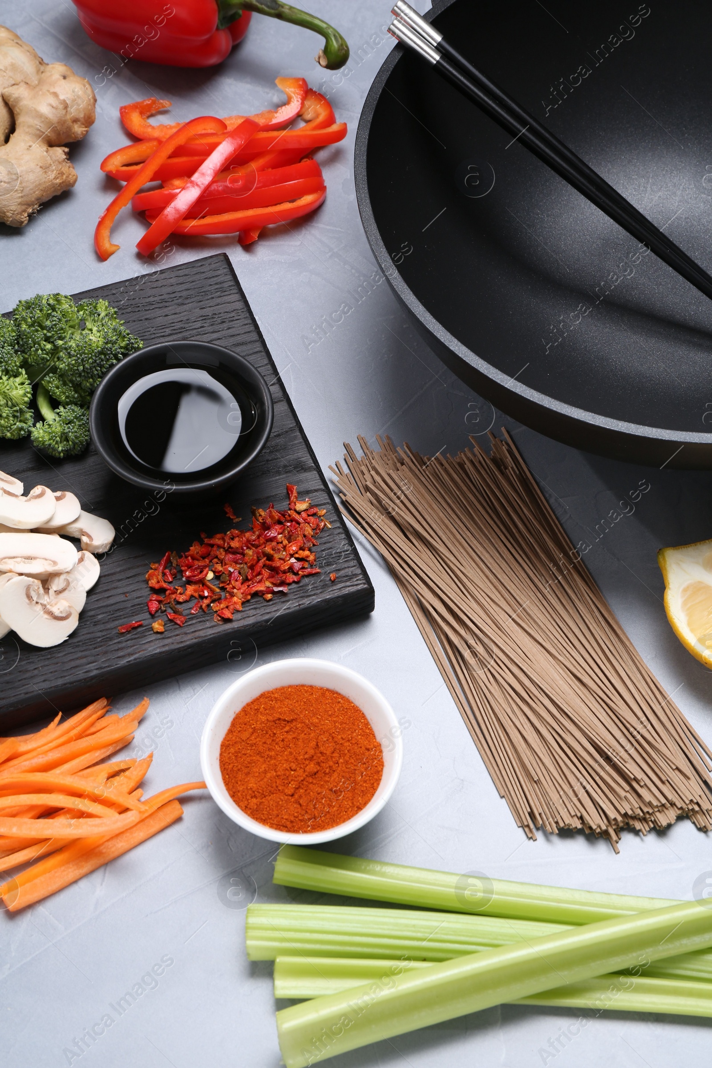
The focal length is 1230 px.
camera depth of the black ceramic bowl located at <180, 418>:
21.0 inches.
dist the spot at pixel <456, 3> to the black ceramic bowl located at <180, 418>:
8.6 inches.
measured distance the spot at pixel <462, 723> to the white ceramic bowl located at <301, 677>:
3.2 inches.
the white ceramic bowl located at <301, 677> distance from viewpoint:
20.3 inches.
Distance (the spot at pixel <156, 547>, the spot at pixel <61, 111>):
9.4 inches.
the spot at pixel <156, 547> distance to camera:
21.2 inches.
